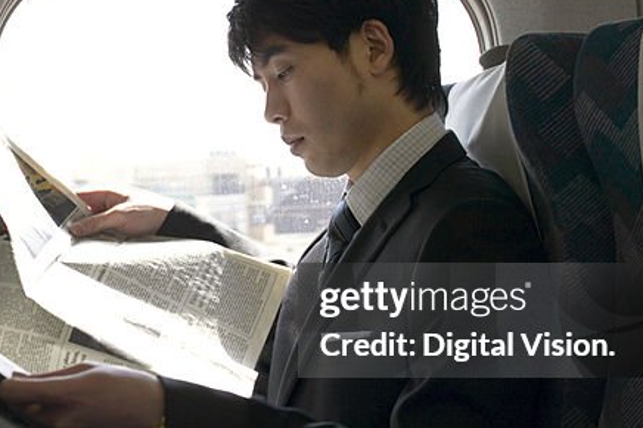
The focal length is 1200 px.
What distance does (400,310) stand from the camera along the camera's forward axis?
1.67 m

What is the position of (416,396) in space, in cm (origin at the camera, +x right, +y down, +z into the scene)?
(11, 22, 152)

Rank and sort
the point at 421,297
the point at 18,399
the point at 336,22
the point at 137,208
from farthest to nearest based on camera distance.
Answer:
1. the point at 137,208
2. the point at 336,22
3. the point at 421,297
4. the point at 18,399

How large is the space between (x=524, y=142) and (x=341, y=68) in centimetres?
58

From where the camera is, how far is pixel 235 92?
2.80 metres

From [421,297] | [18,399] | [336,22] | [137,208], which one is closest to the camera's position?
[18,399]

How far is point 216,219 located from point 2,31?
650 mm

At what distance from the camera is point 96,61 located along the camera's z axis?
2.74 metres

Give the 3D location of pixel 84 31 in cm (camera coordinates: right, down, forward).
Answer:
(-55, -42, 272)

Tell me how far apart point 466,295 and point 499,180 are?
0.23 metres

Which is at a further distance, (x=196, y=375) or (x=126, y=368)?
(x=196, y=375)

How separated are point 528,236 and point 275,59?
0.59 metres

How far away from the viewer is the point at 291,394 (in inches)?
74.6

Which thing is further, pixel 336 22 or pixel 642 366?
pixel 336 22

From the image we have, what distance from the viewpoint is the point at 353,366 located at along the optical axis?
1.69 meters

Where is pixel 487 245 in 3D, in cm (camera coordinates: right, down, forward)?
(21, 4, 163)

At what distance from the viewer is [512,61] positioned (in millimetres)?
1476

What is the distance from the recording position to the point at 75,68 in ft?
8.93

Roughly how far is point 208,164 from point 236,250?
328mm

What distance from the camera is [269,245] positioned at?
279 centimetres

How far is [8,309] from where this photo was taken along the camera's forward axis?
6.32 feet

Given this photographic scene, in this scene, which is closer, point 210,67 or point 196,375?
point 196,375

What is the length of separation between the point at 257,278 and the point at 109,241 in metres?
0.32
